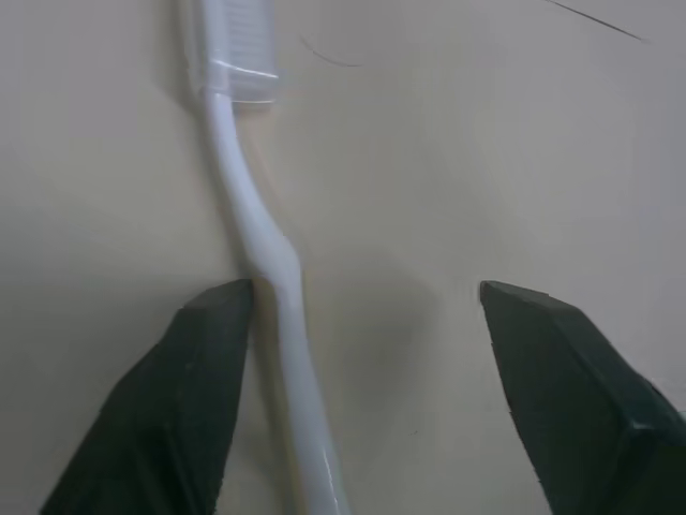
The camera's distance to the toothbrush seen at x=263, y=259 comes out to 96 mm.
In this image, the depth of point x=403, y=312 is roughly 109 mm.
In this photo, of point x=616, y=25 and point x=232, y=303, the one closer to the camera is point x=232, y=303.
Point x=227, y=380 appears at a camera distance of 77 mm.
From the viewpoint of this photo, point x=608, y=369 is 62 mm away.
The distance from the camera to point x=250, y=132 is 107 mm.
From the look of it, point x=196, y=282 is 97 mm from the camera.
